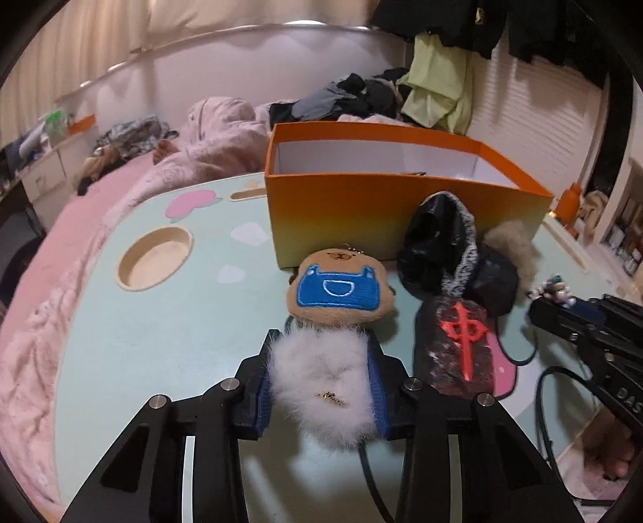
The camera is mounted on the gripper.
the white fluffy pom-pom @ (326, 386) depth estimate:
9.4 cm
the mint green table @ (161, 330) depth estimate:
12.9 cm
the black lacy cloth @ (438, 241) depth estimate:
12.5 cm
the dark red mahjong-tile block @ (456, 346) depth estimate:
9.6 cm
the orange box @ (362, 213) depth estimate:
13.7 cm
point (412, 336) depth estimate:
13.1 cm
